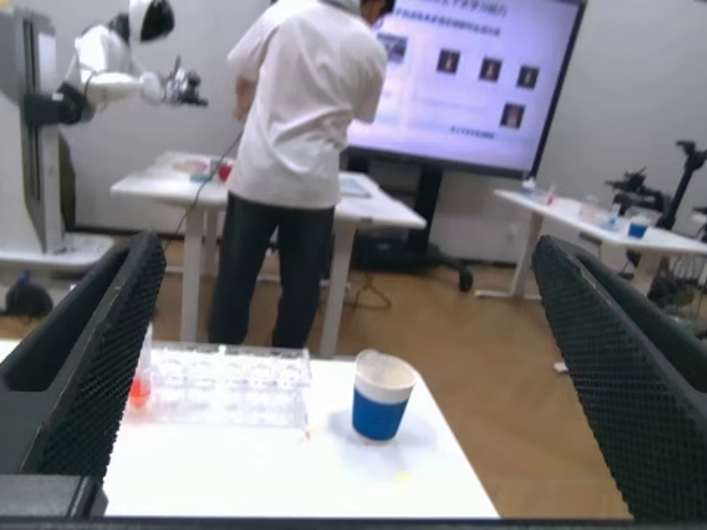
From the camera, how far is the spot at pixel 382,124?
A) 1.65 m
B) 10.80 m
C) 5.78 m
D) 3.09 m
D
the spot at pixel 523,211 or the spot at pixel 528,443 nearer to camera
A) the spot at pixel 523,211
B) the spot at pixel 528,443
B
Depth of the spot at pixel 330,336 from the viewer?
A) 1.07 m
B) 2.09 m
B
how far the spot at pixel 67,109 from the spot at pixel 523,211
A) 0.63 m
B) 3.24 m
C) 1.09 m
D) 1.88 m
B
